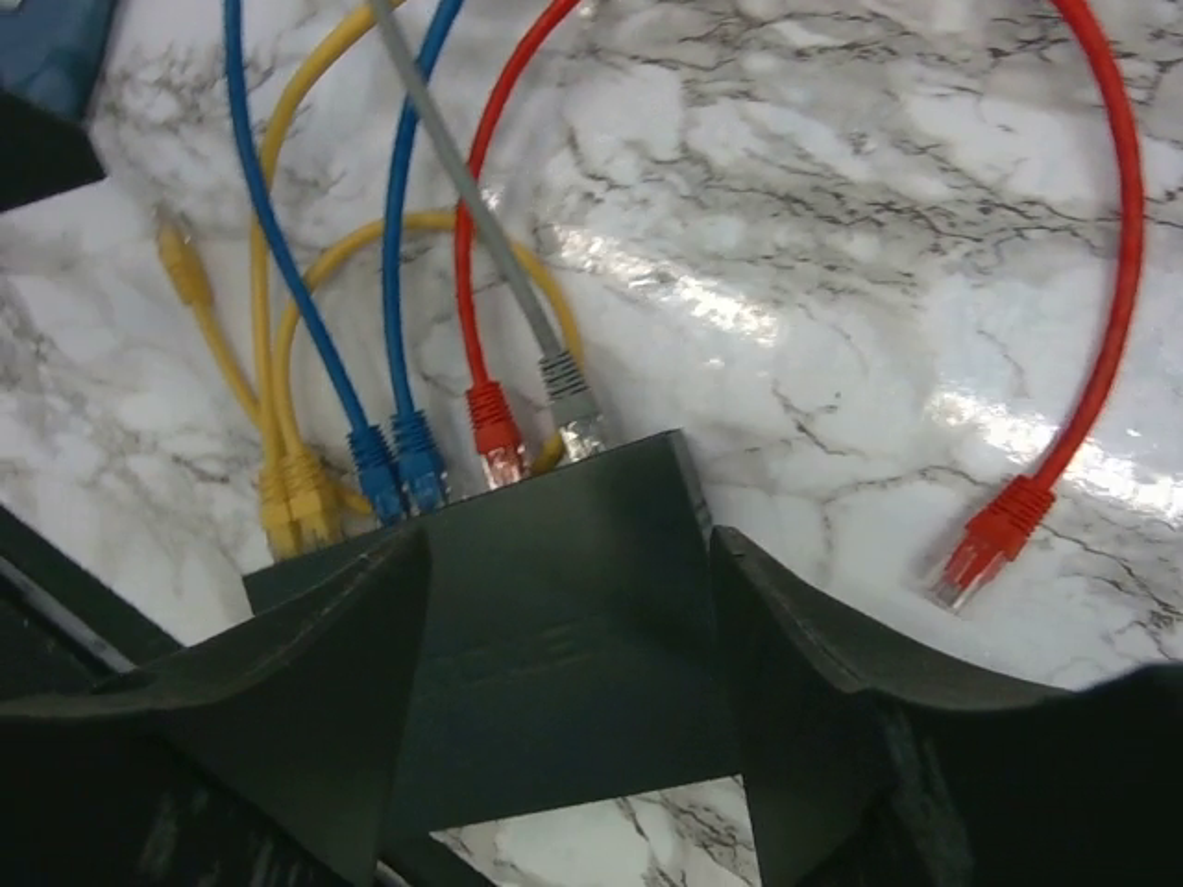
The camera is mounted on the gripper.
Q: How much does the red plug near (995, 536) measure along its longest side, in centimeters? Number only.
A: 4.1
